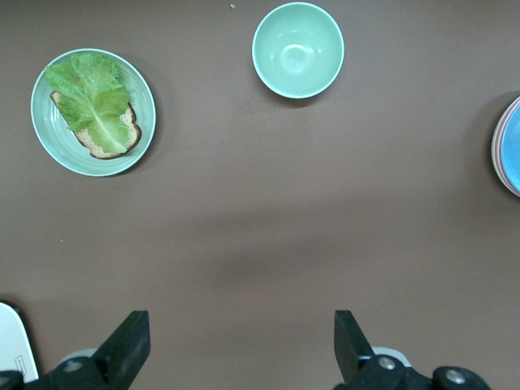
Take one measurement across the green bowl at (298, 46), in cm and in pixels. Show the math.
Physical size ~ 13.6 cm
Edges: (252, 50), (344, 50)
Size in the image = 344 - 252 = 92 px
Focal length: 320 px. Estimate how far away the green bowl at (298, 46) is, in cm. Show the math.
Distance from the camera = focal length * physical size / size in the image = 320 * 13.6 / 92 = 47.3 cm
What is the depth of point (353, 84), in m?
0.514
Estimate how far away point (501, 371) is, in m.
0.587
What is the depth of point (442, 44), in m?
0.504
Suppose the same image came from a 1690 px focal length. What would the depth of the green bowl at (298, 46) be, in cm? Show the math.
Distance from the camera = focal length * physical size / size in the image = 1690 * 13.6 / 92 = 249.8 cm
